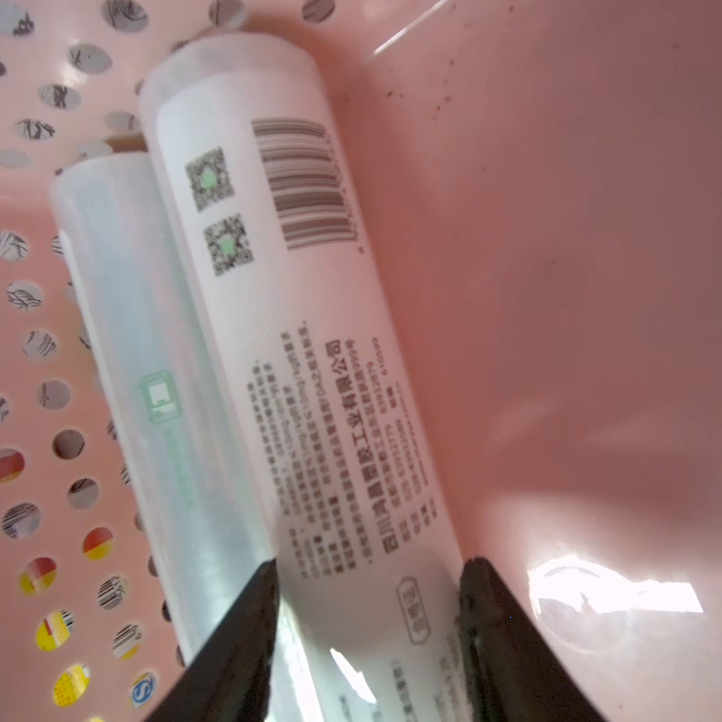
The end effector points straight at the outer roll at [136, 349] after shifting 2.6 inches left and 1.5 inches up.
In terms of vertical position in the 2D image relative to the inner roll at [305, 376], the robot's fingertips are further down.
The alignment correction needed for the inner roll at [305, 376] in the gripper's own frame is 0.6 inches left and 1.8 inches up.
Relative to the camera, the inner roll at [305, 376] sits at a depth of 3.4 inches.
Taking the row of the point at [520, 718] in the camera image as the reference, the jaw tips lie above it.
